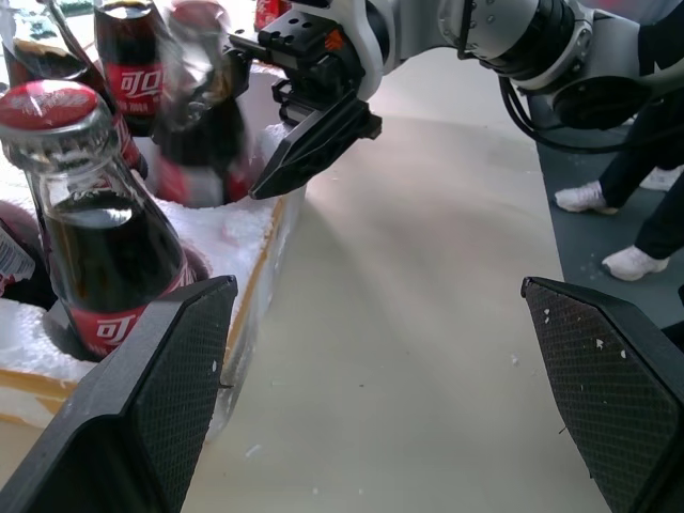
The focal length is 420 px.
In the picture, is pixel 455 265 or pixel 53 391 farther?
pixel 455 265

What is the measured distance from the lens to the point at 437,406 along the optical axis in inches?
10.05

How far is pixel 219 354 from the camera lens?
91mm

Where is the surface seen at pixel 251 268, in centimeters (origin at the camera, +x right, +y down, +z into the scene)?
(-4.0, 0.4, 18.7)

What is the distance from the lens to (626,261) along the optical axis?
4.582ft

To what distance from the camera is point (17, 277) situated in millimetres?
178

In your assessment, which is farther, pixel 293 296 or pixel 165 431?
pixel 293 296

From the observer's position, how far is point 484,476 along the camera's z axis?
0.765 feet

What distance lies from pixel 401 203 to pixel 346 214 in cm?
5.2

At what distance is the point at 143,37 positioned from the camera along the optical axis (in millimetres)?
254

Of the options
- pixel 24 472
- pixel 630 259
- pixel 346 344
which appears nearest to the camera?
pixel 24 472

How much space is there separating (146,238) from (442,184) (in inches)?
11.79

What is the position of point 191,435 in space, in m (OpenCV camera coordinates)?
(-0.027, 0.032, 0.075)

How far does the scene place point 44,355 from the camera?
0.492ft

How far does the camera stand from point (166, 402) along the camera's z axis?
6.5 centimetres

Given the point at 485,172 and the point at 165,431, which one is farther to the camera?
the point at 485,172

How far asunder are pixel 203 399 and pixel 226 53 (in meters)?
0.169

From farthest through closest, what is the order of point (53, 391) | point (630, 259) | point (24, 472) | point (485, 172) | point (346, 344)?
point (630, 259)
point (485, 172)
point (346, 344)
point (53, 391)
point (24, 472)

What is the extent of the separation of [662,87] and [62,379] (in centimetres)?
39.1

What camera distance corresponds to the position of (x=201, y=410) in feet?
0.261

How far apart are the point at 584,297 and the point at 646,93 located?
0.302m

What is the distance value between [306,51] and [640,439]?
0.669 ft

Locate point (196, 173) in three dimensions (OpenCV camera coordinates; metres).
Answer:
(-0.073, -0.042, 0.210)
